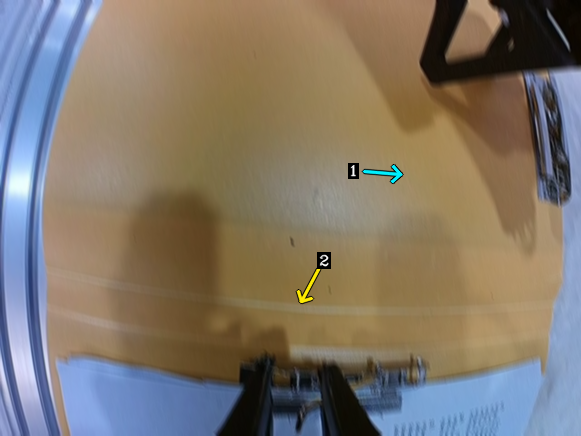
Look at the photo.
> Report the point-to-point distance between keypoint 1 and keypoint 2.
77 millimeters
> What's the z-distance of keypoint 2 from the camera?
137 millimeters
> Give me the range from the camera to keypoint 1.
145 millimeters
